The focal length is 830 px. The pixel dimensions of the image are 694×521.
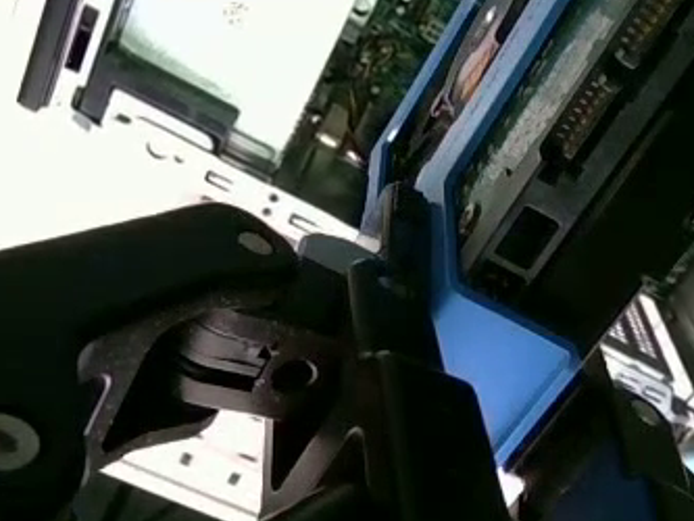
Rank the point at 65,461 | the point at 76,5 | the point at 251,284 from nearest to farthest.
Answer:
the point at 65,461
the point at 251,284
the point at 76,5

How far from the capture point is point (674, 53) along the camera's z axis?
0.399 feet

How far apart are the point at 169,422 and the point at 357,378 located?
3.0 centimetres

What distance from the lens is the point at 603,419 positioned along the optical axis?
0.123 m

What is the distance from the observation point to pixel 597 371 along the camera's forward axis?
0.441 ft

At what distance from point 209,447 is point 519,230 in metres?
0.516

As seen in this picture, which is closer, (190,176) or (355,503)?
(355,503)

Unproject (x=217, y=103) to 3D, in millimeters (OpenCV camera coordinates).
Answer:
(-51, -63, 345)

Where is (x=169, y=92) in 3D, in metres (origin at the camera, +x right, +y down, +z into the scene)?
(-0.069, -0.066, 0.340)

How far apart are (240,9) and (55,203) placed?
272 millimetres

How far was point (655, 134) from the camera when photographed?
0.125m

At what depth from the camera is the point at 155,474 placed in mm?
645

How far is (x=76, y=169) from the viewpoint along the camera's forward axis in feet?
1.765

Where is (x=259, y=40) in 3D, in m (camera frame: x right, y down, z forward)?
(-0.033, -0.085, 0.333)

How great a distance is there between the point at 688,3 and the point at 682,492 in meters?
0.070

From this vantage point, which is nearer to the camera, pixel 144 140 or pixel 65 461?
pixel 65 461

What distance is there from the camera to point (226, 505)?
65.3 cm

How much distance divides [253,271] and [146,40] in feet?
0.835

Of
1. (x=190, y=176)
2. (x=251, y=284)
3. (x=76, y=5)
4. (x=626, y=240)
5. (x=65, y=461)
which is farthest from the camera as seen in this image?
(x=190, y=176)

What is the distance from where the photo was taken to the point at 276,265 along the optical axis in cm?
11.1

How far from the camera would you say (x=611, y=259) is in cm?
13.4

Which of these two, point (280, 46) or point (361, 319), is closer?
point (361, 319)

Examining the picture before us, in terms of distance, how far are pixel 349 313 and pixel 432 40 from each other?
14.44 inches
